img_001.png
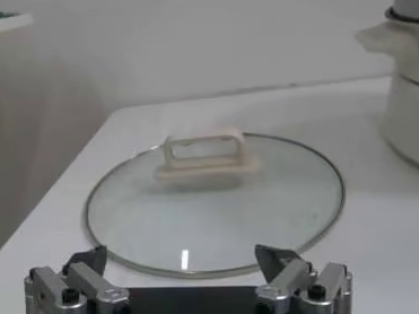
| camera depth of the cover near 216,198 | 40.4 cm |
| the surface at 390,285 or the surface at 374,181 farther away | The surface at 374,181 |
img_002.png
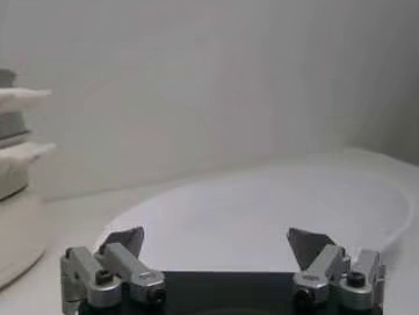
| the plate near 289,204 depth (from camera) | 47.8 cm |
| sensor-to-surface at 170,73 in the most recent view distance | 71.7 cm |
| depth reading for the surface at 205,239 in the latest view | 41.9 cm |
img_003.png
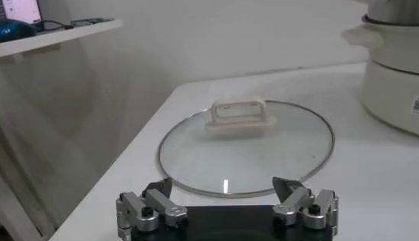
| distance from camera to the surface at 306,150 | 35.7 cm |
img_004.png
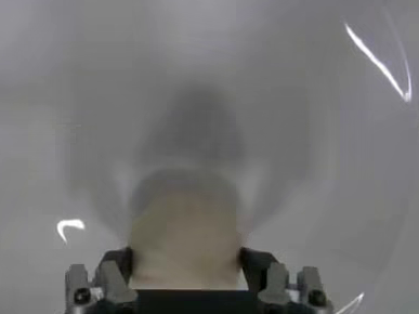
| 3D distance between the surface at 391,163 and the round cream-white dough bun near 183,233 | 15.2 cm |
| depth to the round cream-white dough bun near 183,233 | 22.4 cm |
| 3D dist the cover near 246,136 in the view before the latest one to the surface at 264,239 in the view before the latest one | 29.1 cm |
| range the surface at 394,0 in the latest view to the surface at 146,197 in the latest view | 22.8 cm |
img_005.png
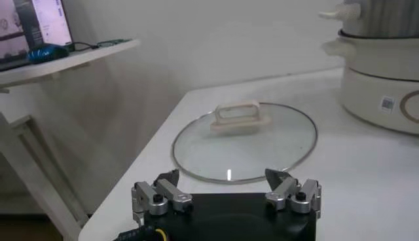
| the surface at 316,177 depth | 30.0 cm |
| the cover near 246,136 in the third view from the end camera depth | 42.4 cm |
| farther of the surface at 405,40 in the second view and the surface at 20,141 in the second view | The surface at 405,40 in the second view |
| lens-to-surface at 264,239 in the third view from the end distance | 13.7 cm |
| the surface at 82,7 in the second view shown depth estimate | 67.7 cm |
